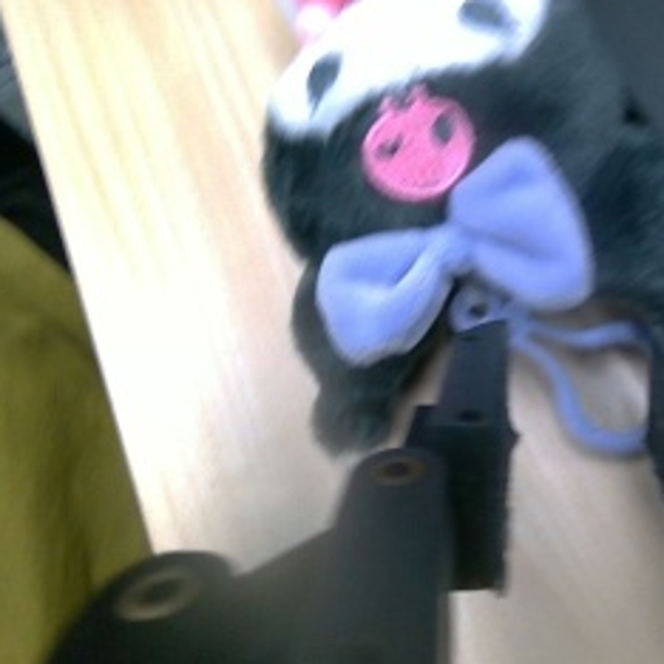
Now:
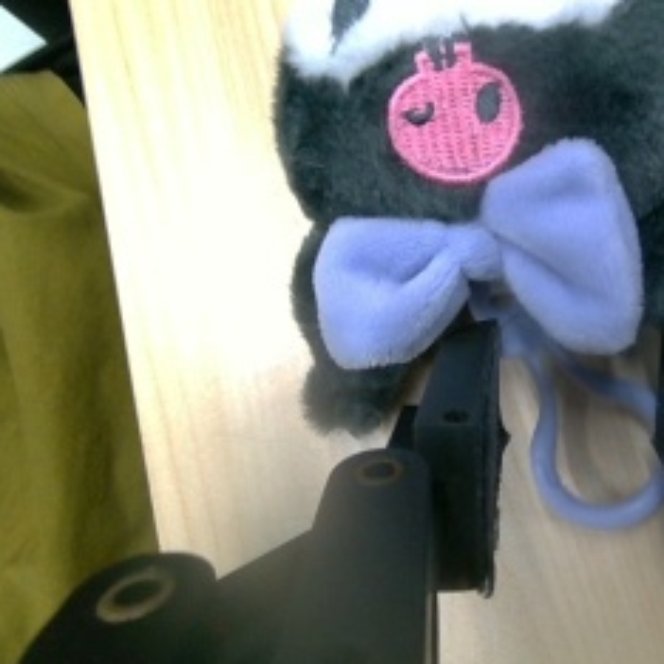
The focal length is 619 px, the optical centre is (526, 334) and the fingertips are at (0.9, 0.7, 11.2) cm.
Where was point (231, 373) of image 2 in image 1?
[231, 423]
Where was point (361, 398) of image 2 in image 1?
[367, 411]
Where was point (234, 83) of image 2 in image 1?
[198, 180]
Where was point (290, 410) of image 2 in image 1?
[295, 443]
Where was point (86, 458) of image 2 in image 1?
[63, 567]
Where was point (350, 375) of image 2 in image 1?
[355, 387]
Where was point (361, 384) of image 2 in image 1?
[365, 397]
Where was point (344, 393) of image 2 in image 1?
[351, 409]
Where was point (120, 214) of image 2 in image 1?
[98, 297]
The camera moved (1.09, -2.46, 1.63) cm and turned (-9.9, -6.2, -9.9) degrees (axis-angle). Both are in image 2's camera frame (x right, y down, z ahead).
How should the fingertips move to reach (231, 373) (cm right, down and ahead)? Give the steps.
In image 1: (231, 423)
Lens distortion: small
Corrected for the turn = (231, 423) rotated by (9.9, 6.2, 9.9) degrees = (309, 270)
Disparity in y = 270 - 373 = -103 px
Pixels from centre = 270 - 334 = -64 px
Depth = (focal length * move down - pixels from centre * move ahead) / disparity = (619 * (-2.46) - (-64) * 1.63) / (-103) = (-1522.74 - (-104.32)) / (-103) = -1418.42 / (-103) = 13.8 cm
Right of the camera = (x - centre x) * depth / focal length = (231 - 526) * 13.8 / 619 = -6.6 cm
Down from the camera = (y - centre y) * depth / focal length = (373 - 334) * 13.8 / 619 = 0.9 cm
From the fingertips = (right, down, depth) - fingertips = (-6.6, 0.9, 13.8) - (0.9, 0.7, 11.2) = (-7.5, 0.2, 2.6) cm
Between the fingers? no
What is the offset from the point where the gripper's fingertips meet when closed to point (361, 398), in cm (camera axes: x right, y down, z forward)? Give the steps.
In image 1: (367, 411)
Lens distortion: small
Corrected for the turn = (367, 411) rotated by (9.9, 6.2, 9.9) degrees = (436, 281)
Disparity in y = 281 - 398 = -117 px
Pixels from centre = 281 - 334 = -53 px
Depth = (focal length * move down - pixels from centre * move ahead) / disparity = (619 * (-2.46) - (-53) * 1.63) / (-117) = (-1522.74 - (-86.39)) / (-117) = -1436.35 / (-117) = 12.3 cm
Right of the camera = (x - centre x) * depth / focal length = (361 - 526) * 12.3 / 619 = -3.3 cm
Down from the camera = (y - centre y) * depth / focal length = (398 - 334) * 12.3 / 619 = 1.3 cm
From the fingertips = (right, down, depth) - fingertips = (-3.3, 1.3, 12.3) - (0.9, 0.7, 11.2) = (-4.2, 0.6, 1.1) cm
Between the fingers? maybe
